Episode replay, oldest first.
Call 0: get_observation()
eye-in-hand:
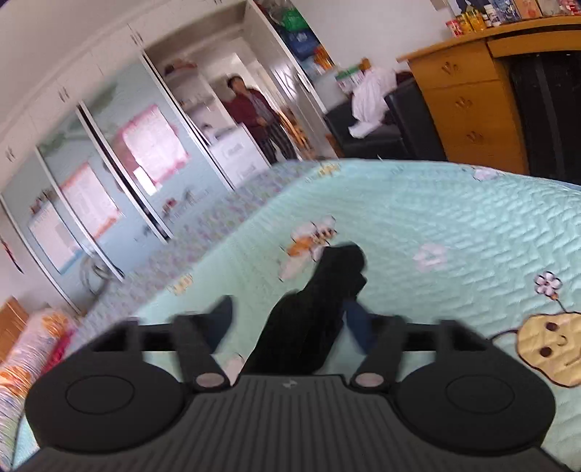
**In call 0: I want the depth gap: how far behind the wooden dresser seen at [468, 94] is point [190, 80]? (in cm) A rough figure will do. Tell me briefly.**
Looks like 151 cm.

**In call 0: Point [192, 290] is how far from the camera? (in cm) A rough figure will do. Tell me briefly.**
Estimated at 69 cm.

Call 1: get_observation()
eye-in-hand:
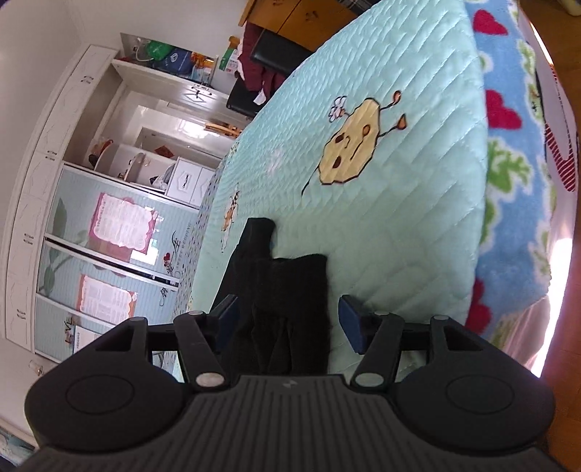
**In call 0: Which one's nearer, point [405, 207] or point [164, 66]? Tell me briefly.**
Should be point [405, 207].

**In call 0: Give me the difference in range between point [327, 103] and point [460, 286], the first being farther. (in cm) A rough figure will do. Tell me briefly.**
It's 202 cm farther away.

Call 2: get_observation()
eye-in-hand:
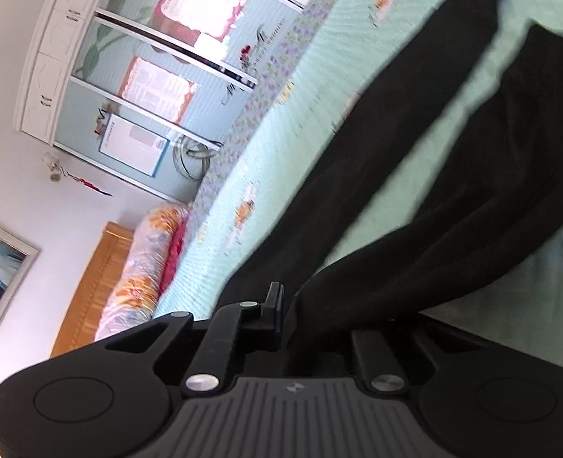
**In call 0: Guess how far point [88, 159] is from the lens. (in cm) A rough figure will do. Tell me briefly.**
Roughly 183 cm from the viewpoint.

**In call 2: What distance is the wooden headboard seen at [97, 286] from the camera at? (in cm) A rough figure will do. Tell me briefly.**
170 cm from the camera.

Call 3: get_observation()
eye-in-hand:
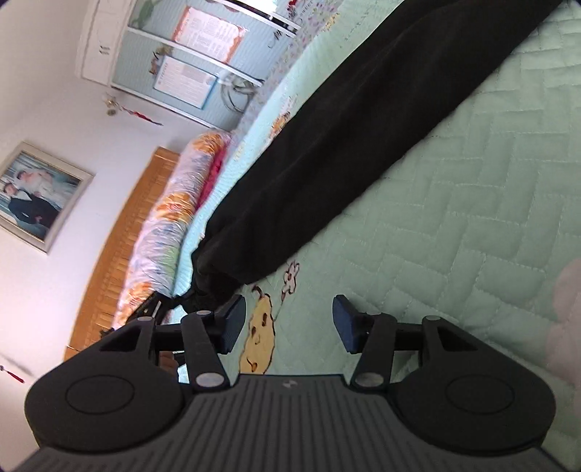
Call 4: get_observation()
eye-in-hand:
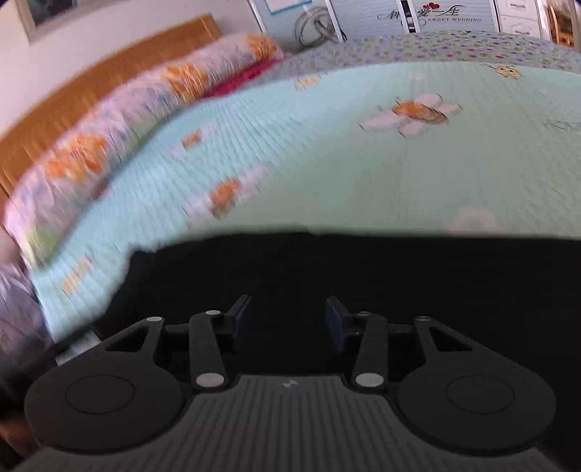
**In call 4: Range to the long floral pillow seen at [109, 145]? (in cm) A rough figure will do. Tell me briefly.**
It's about 73 cm away.

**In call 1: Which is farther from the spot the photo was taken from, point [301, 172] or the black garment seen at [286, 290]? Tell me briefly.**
Point [301, 172] is further away.

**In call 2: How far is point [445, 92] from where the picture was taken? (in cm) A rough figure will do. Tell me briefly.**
It's about 23 cm away.

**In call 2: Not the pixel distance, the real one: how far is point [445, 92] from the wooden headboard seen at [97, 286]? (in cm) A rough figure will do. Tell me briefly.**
Just about 201 cm.

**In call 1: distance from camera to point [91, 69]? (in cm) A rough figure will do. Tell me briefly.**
It's roughly 180 cm from the lens.

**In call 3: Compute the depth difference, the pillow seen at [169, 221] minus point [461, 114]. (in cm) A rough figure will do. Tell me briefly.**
It's 111 cm deeper.

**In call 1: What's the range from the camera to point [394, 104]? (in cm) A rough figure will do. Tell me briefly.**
14 cm from the camera.

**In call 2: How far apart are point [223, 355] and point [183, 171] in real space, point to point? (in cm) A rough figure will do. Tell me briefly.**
Around 291 cm, point to point.

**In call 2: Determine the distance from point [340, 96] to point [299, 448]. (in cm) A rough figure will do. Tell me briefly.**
~51 cm

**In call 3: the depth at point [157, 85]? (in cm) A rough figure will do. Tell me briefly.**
Somewhere near 222 cm.

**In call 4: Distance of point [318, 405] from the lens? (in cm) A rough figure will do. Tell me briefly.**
Looks like 5 cm.

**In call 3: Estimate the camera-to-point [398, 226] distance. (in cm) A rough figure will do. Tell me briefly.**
Maybe 15 cm.

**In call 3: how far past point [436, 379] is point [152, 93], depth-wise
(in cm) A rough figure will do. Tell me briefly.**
Around 223 cm deeper.

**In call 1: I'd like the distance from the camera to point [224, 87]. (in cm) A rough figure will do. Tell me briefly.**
Point [224, 87] sits about 229 cm away.

